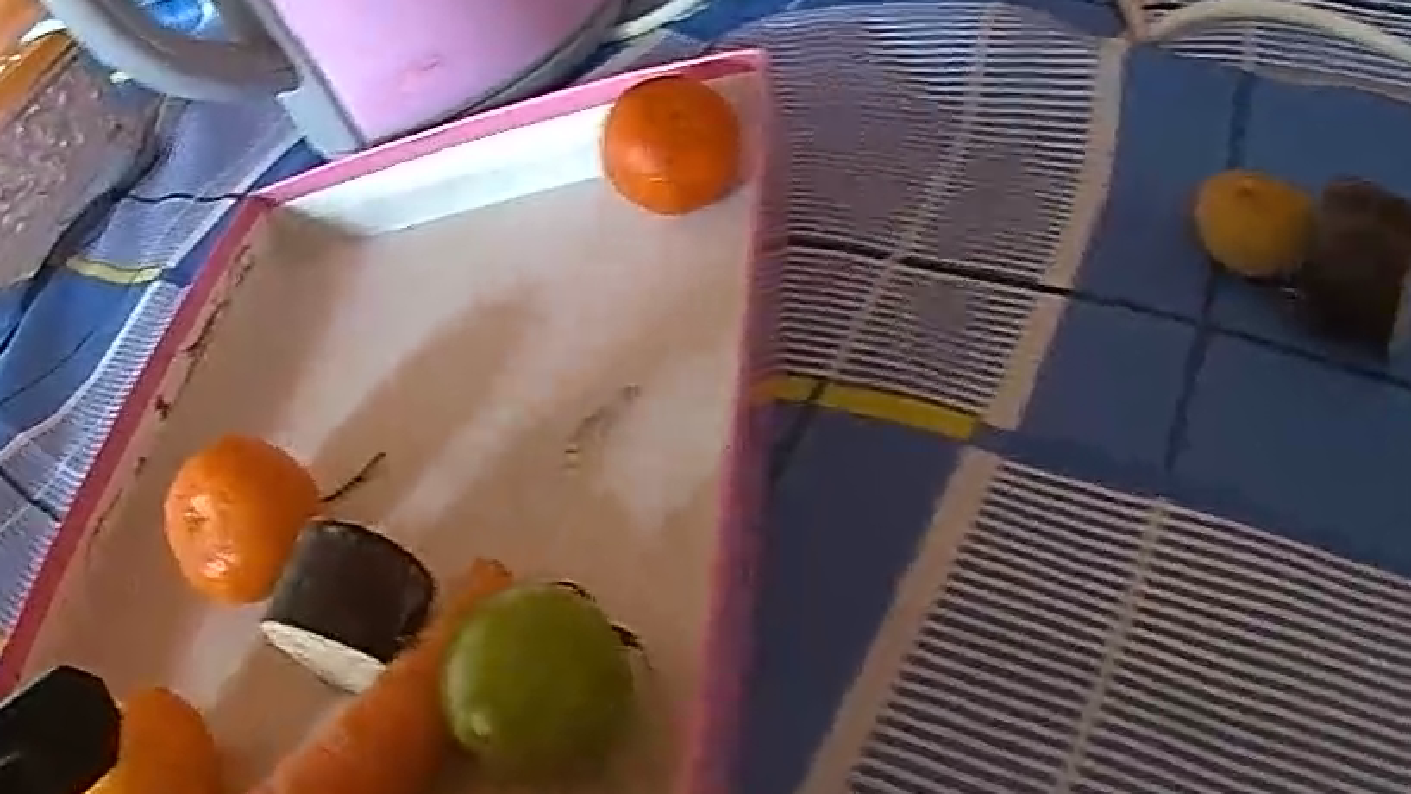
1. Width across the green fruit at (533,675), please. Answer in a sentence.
For the green fruit at (533,675), the width is 3.3 cm.
